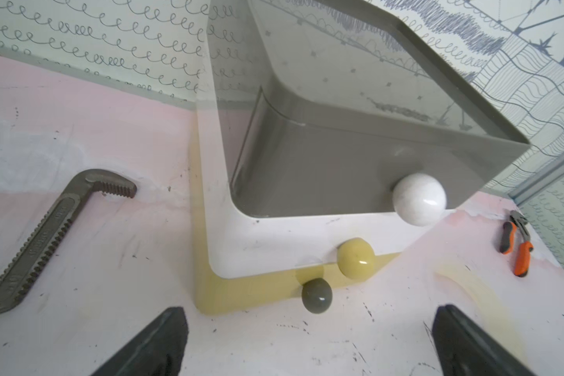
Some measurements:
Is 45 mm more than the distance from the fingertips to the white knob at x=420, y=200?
No
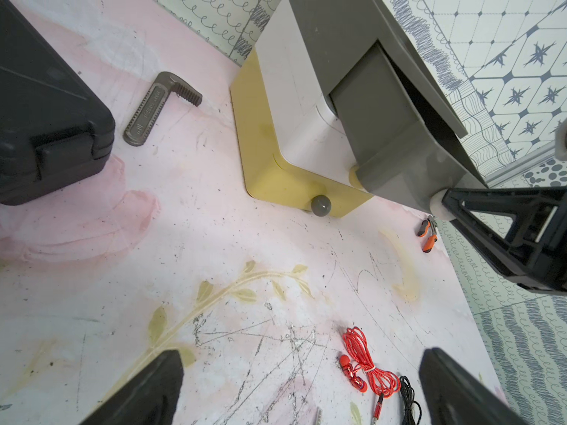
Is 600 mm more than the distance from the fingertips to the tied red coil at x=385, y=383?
Yes
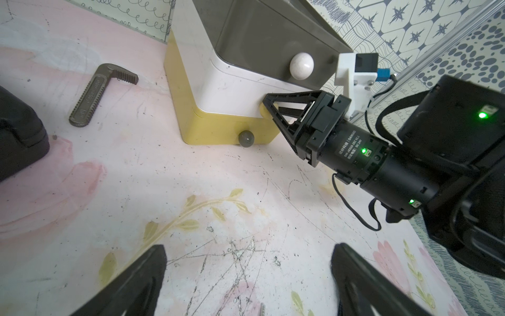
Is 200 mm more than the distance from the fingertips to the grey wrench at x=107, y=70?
No
